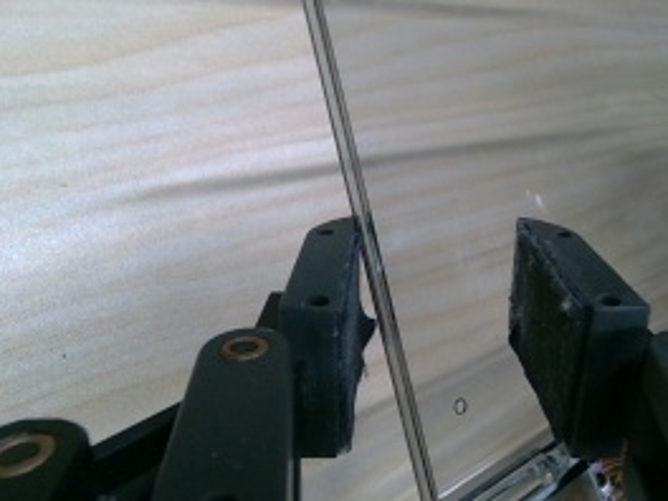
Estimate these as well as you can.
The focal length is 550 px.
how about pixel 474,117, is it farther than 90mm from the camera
Yes
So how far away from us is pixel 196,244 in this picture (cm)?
14.3
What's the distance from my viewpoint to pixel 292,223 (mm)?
157
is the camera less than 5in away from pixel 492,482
Yes
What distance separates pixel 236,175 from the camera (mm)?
155
